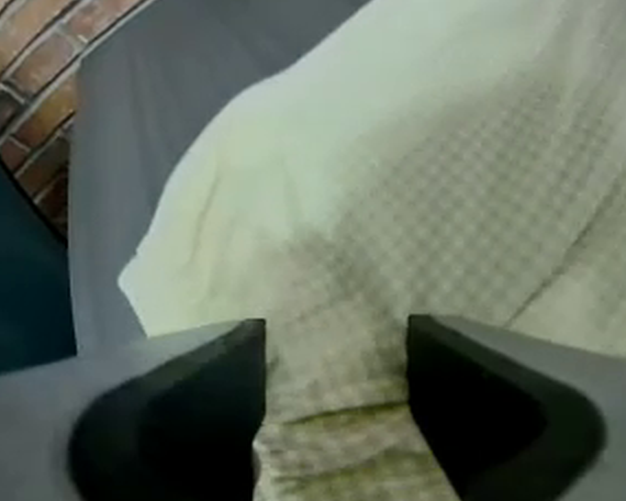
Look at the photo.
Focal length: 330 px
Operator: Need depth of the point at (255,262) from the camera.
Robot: Estimated at 14.4 cm.
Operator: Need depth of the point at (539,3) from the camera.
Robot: Estimated at 12.7 cm.
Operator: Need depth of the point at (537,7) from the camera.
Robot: Estimated at 12.7 cm.
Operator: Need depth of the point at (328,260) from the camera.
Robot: Estimated at 13.2 cm.
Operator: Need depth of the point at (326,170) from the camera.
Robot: Estimated at 14.6 cm.
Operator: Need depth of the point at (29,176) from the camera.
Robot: Estimated at 46.6 cm.
